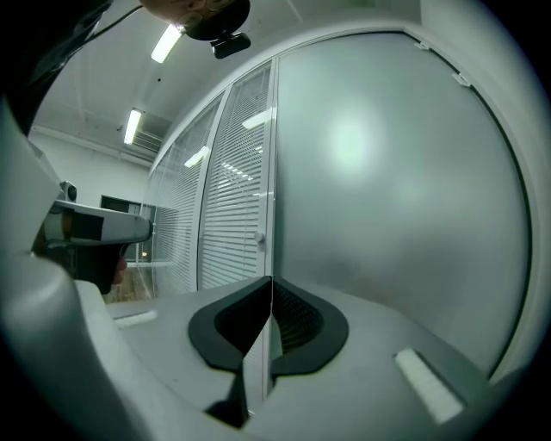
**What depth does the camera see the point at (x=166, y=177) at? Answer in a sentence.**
I'd say 47.4 inches.

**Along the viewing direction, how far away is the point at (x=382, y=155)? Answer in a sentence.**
I'd say 9.8 inches.

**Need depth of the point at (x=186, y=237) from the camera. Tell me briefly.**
About 27.1 inches from the camera.

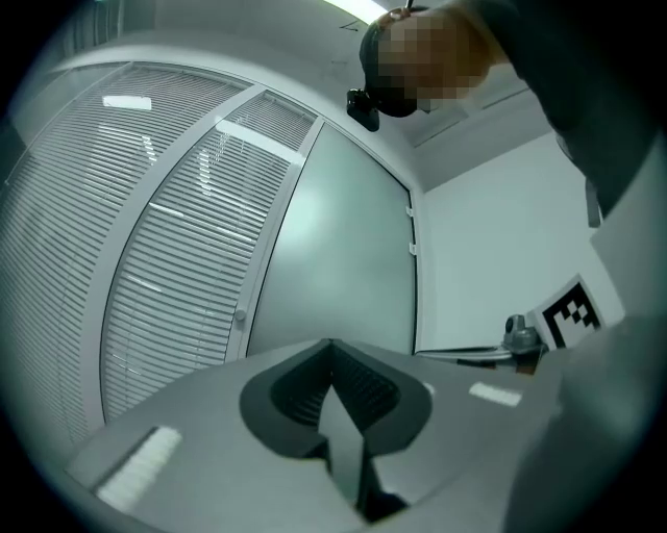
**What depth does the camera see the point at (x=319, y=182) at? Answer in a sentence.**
I'd say 26.1 inches.

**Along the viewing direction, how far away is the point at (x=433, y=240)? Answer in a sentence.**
I'd say 40.2 inches.

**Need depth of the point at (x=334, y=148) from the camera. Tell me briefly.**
About 30.3 inches from the camera.

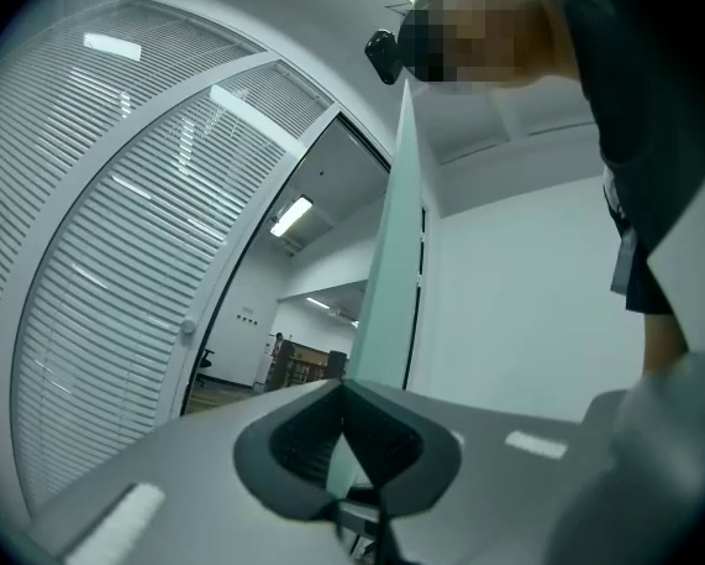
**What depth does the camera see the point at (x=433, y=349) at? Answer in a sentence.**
I'd say 36.4 inches.

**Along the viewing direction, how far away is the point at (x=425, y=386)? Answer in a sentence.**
I'd say 32.4 inches.

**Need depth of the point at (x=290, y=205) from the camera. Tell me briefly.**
About 81.1 inches from the camera.

